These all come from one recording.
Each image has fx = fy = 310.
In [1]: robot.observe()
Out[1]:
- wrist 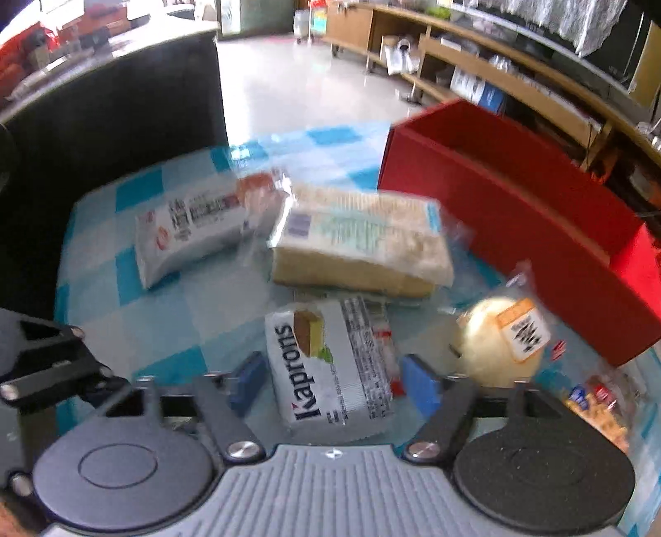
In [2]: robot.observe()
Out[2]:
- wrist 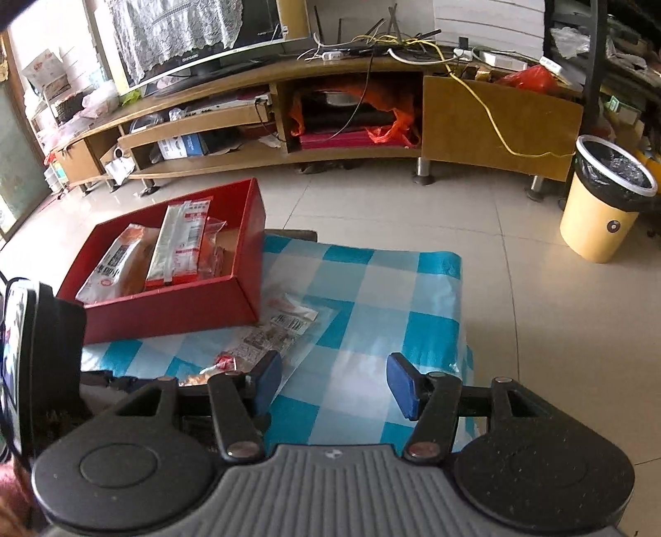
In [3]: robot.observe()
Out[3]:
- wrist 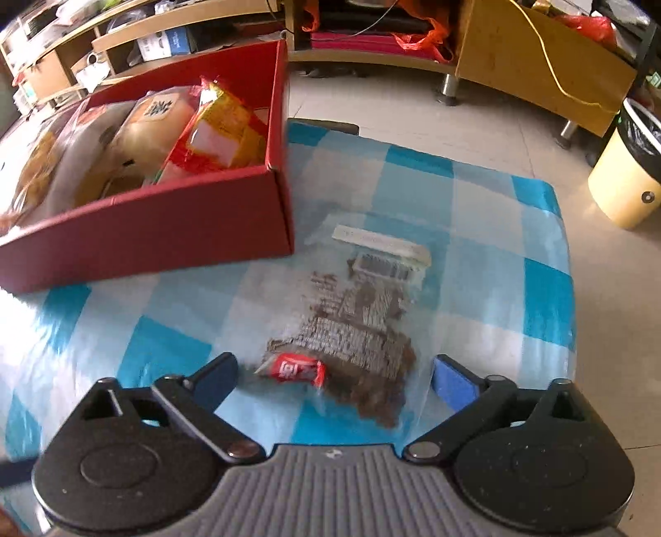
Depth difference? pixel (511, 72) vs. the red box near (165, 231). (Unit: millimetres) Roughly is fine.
334

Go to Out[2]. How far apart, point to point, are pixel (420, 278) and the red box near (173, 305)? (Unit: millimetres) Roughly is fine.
257

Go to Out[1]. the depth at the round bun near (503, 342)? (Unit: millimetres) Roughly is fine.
149

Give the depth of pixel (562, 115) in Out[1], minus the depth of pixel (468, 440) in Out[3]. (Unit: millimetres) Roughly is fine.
473

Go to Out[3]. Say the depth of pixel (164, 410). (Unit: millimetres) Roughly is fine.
76

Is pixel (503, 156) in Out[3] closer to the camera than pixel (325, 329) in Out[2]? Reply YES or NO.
NO.

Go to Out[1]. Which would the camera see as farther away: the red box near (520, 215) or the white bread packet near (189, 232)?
white bread packet

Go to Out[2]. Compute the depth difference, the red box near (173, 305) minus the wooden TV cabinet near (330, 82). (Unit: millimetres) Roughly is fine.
-461

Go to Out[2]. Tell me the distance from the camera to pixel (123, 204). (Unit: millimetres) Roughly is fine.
1135

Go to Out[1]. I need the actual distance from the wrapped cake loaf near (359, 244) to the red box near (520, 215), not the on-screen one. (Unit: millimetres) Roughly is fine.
116

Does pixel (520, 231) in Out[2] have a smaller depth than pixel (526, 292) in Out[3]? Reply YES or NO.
NO.

